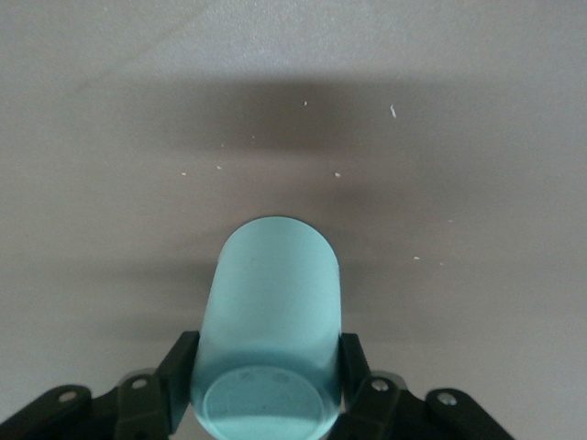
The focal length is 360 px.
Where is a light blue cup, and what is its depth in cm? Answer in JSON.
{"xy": [266, 375], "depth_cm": 11.9}
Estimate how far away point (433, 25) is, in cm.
14.9
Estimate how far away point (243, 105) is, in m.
0.163
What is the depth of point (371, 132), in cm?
16.7
